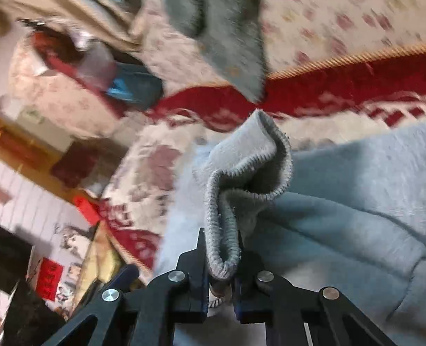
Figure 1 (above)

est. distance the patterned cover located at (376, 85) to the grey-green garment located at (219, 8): 32 cm.
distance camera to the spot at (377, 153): 15 cm.
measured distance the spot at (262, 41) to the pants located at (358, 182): 34 cm.
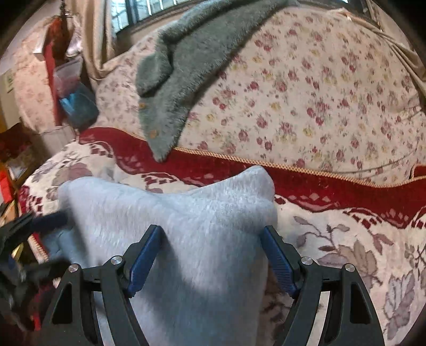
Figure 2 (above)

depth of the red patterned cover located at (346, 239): 20 cm.
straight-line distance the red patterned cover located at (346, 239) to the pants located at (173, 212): 29 cm.
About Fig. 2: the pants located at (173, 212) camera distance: 11 cm.
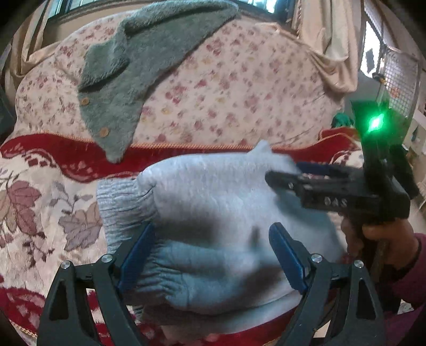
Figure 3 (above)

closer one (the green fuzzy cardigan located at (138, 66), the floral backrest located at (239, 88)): The green fuzzy cardigan.
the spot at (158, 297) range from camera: 10 cm.
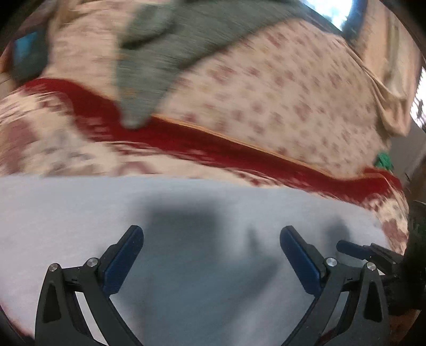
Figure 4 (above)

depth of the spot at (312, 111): 41 cm.
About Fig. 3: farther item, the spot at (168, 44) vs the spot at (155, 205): The spot at (168, 44).
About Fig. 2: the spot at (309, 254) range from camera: 21 cm.
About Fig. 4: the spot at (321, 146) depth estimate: 43 cm.
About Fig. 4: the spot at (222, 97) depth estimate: 37 cm.
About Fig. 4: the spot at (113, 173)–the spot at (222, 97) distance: 30 cm.
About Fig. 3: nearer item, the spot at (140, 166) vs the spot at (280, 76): The spot at (140, 166).
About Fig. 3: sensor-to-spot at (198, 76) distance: 44 cm.
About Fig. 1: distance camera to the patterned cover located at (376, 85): 23 cm.
